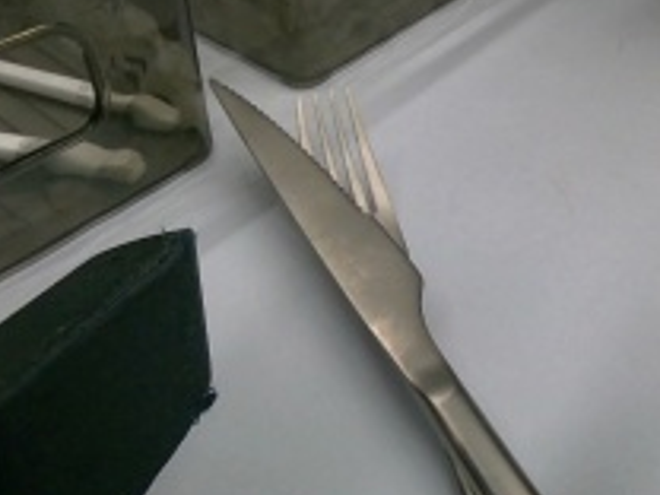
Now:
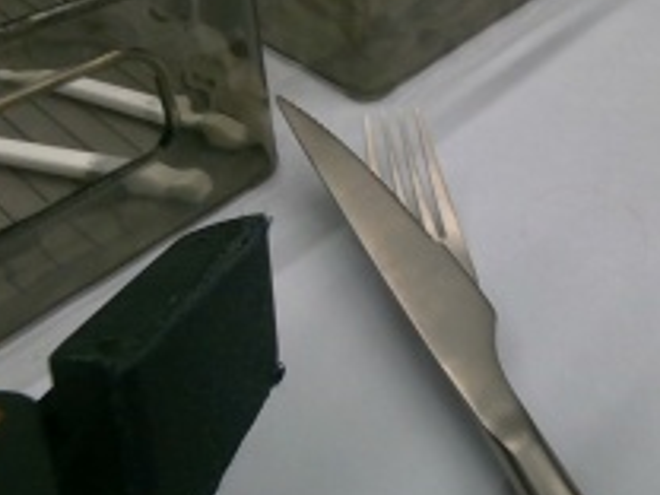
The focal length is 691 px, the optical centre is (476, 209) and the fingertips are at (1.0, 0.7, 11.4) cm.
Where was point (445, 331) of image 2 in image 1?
[373, 296]
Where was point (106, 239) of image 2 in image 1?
[35, 218]
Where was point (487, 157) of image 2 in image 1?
[419, 138]
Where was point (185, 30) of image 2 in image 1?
[113, 12]
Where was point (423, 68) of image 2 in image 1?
[358, 56]
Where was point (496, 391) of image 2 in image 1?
[419, 349]
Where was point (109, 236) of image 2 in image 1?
[39, 215]
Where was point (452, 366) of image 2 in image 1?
[379, 327]
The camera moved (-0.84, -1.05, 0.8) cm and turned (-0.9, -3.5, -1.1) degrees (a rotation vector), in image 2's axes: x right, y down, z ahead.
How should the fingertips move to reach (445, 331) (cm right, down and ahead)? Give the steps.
Same point in image 1: (373, 296)
Lens distortion: small
Without the rotation = (373, 296) rotated by (0.9, 3.5, 1.1) degrees = (414, 283)
Shift in y = 283 - 331 = -48 px
Pixels from centre = 283 - 209 = 74 px
Depth = (focal length · move down - pixels from centre · move ahead) / shift = (691 · (-1.05) - 74 · 0.8) / (-48) = (-725.55 - 59.2) / (-48) = -784.75 / (-48) = 16.3 cm
Right of the camera = (x - centre x) · depth / focal length = (445 - 476) · 16.3 / 691 = -0.7 cm
Down from the camera = (y - centre y) · depth / focal length = (331 - 209) · 16.3 / 691 = 2.9 cm
Offset = (right, down, depth) - fingertips = (-0.7, 2.9, 16.3) - (1.0, 0.7, 11.4) = (-1.7, 2.2, 4.9) cm
Would closing now pinch that exact spot? no
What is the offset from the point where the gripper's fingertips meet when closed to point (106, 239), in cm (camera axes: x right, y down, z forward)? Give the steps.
Same point in image 1: (35, 218)
Lens distortion: small
Without the rotation = (35, 218) rotated by (0.9, 3.5, 1.1) degrees = (92, 199)
Shift in y = 199 - 239 = -40 px
Pixels from centre = 199 - 209 = -10 px
Depth = (focal length · move down - pixels from centre · move ahead) / shift = (691 · (-1.05) - (-10) · 0.8) / (-40) = (-725.55 - (-8)) / (-40) = -717.55 / (-40) = 17.9 cm
Right of the camera = (x - centre x) · depth / focal length = (106 - 476) · 17.9 / 691 = -9.6 cm
Down from the camera = (y - centre y) · depth / focal length = (239 - 209) · 17.9 / 691 = 0.8 cm
Offset = (right, down, depth) - fingertips = (-9.6, 0.8, 17.9) - (1.0, 0.7, 11.4) = (-10.6, 0.1, 6.5) cm
Would closing now pinch that exact spot? no
